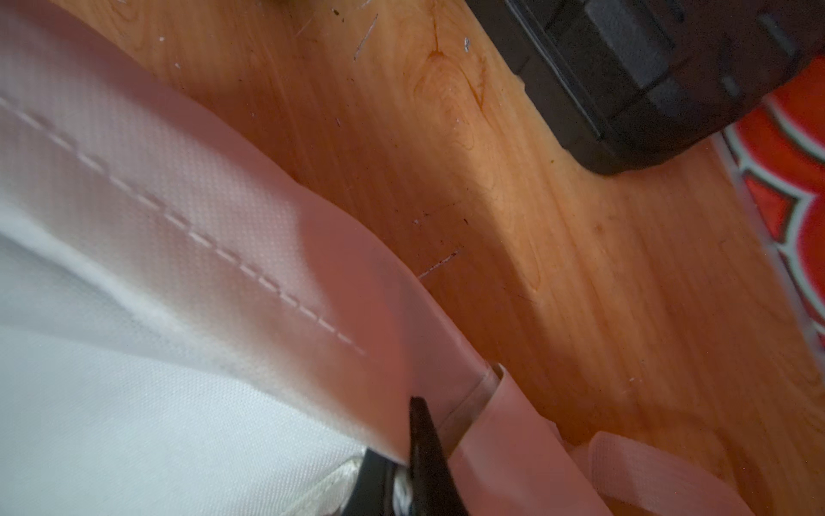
Along the gripper's own axes, the black ribbed hard case at pixel <647, 67> is offset from the fingertips by 4.1 inches to the right, 3.8 inches up and 3.0 inches forward.
